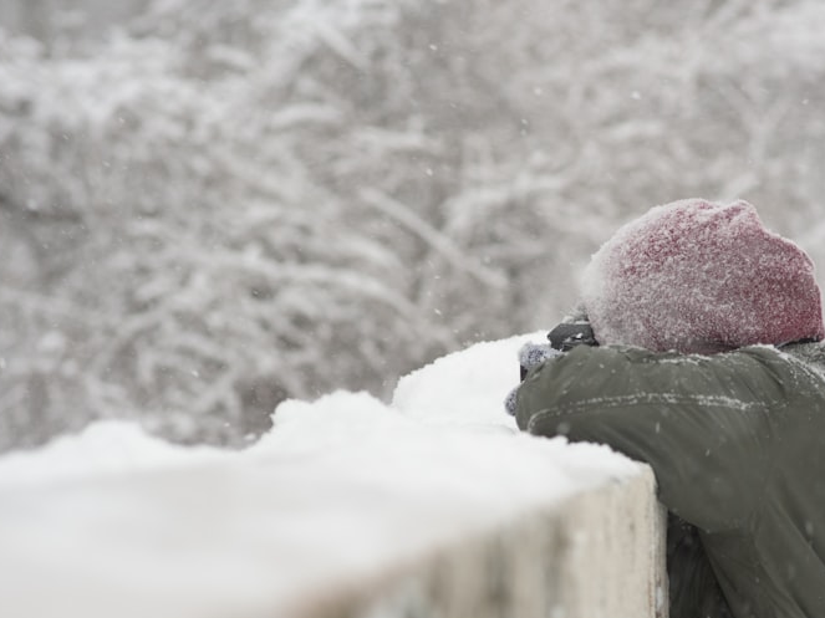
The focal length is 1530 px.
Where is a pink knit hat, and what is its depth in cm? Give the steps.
Position in the image: (701, 281)
Endpoints: (584, 279), (815, 286)
Apparent size = √((815 − 584)² + (286 − 279)²) = 231 px
Real size ≈ 23.0 cm
Depth = focal length × real size ÷ apparent size = 1530 × 23.0 ÷ 231 = 152.3 cm
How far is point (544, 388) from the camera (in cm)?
127.9
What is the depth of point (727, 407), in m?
1.265
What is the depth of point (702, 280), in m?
1.511
